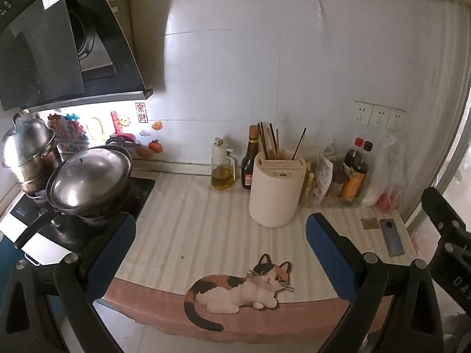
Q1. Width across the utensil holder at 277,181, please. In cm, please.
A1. About 13.4cm

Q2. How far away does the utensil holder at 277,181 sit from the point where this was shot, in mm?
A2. About 480mm

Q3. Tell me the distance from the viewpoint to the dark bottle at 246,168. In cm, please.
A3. About 65.6cm

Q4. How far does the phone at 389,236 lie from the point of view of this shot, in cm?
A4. About 48.3cm

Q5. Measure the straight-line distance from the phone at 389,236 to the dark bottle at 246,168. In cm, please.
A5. About 56.2cm

